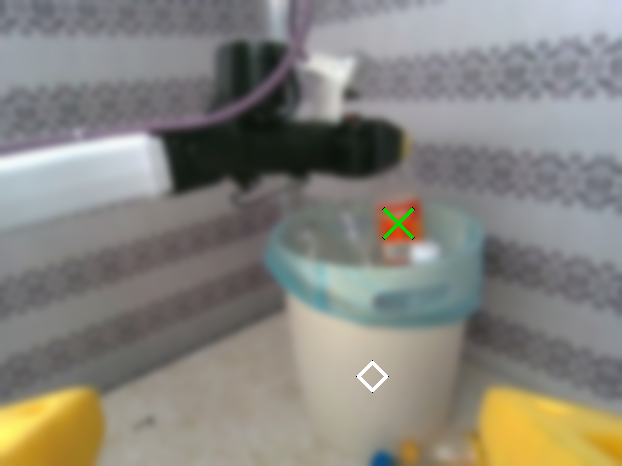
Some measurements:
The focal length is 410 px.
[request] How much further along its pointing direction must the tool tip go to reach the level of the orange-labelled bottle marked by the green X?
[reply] about 39.2 cm
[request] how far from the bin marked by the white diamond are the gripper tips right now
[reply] about 41.5 cm
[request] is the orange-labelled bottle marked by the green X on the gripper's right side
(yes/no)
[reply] yes
